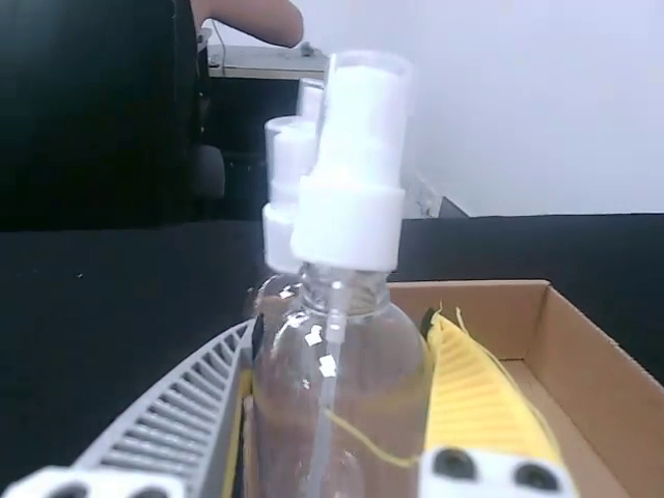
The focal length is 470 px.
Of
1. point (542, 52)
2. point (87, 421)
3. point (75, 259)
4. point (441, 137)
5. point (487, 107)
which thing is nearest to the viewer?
point (87, 421)

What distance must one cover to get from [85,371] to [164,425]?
0.180m

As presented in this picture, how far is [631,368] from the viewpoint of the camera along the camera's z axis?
0.651 ft

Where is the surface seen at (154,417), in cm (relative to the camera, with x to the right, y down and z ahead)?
(-3.1, 3.2, 8.8)

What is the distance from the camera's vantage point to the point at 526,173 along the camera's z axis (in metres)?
1.029

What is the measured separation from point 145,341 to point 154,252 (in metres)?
0.107

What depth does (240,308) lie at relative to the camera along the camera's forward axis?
0.301 meters

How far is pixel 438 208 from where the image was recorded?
1.432 metres

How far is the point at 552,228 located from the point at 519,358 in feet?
0.793

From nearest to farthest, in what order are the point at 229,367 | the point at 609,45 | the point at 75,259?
the point at 229,367 → the point at 75,259 → the point at 609,45

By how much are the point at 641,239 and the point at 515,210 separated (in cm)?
63.7

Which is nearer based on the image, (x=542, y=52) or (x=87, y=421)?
(x=87, y=421)

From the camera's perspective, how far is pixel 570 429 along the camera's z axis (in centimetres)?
22.9

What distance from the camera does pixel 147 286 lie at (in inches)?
12.36

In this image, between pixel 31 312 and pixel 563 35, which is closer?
pixel 31 312

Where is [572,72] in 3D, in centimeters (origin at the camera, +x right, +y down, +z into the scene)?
(47.2, -31.9, 88.8)

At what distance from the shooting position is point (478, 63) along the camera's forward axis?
3.888 feet

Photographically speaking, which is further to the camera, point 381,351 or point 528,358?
point 528,358

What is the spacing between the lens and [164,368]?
24.6 centimetres

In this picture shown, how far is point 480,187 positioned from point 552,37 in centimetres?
38.0

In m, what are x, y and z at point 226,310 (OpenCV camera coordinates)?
(-0.059, 0.043, 0.298)

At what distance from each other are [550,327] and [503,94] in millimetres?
984

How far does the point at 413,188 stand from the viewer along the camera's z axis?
5.272 feet
